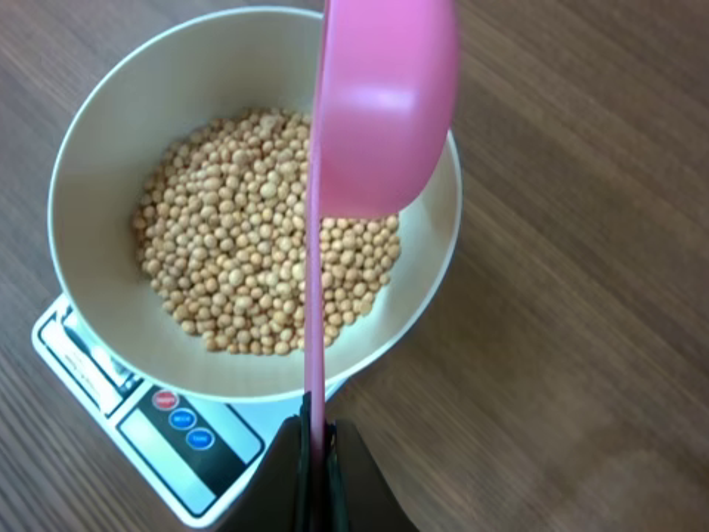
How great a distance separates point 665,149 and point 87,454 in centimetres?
38.7

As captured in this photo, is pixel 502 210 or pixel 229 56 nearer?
pixel 229 56

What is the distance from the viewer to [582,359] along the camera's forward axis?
0.903ft

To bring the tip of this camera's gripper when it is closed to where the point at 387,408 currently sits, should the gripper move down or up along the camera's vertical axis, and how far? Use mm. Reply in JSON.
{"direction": "down", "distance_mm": 45}

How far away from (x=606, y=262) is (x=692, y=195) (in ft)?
0.221

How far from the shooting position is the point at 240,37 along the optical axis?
216 mm

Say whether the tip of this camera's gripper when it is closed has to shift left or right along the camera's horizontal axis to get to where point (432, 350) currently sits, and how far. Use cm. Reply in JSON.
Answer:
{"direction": "right", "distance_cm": 5.1}

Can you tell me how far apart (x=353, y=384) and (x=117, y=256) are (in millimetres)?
143

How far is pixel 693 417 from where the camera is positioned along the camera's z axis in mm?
269

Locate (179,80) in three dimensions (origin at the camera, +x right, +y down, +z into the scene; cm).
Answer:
(-8.4, -8.9, 22.3)

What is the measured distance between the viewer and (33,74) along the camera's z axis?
12.48 inches

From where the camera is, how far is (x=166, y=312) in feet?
0.748

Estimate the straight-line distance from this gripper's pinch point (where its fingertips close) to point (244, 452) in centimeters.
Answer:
17.0

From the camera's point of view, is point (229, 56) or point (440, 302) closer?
point (229, 56)

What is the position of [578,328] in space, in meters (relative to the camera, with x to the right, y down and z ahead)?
(0.126, 0.035, 0.279)

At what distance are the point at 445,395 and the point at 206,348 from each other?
13.4cm

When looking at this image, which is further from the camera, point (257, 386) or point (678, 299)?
point (678, 299)

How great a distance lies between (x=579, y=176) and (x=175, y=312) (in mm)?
246

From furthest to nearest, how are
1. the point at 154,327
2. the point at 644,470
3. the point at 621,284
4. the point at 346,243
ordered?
1. the point at 621,284
2. the point at 644,470
3. the point at 346,243
4. the point at 154,327

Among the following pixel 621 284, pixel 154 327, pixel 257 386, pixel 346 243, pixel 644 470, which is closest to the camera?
pixel 257 386

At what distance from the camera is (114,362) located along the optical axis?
0.257 m

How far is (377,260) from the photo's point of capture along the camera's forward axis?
236 millimetres

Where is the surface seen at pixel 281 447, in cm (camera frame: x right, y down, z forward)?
(-1.2, 3.0, 7.8)

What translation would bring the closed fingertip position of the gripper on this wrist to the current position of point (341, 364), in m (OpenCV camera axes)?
(0.002, 0.004, 0.093)

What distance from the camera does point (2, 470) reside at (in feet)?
0.855

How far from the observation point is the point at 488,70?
1.035ft

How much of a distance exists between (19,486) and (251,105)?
0.252 meters
